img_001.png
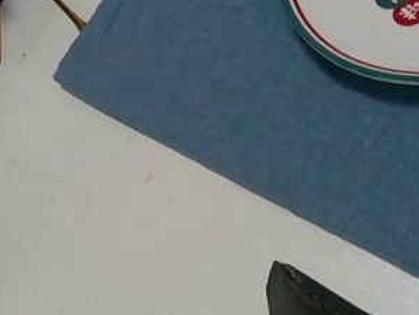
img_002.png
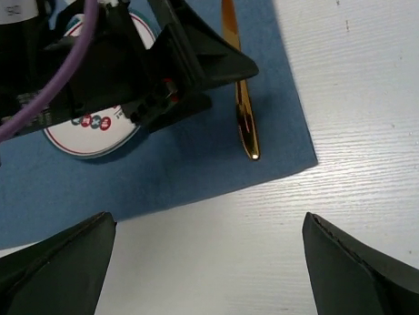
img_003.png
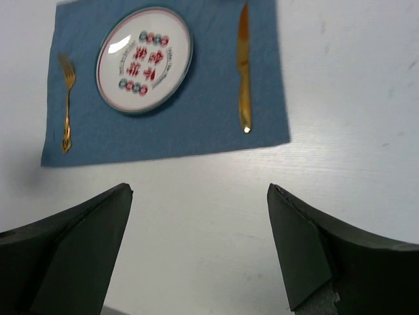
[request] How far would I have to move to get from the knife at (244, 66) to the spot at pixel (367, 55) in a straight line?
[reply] 6.6 inches
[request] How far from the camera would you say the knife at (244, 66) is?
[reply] 15.7 inches
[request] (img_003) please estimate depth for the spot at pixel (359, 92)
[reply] 13.3 inches
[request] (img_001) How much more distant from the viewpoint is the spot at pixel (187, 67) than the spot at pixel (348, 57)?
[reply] 2.9 inches
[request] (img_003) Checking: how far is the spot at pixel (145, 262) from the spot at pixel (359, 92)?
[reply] 15.8 inches
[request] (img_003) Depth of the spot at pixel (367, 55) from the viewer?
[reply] 13.5 inches
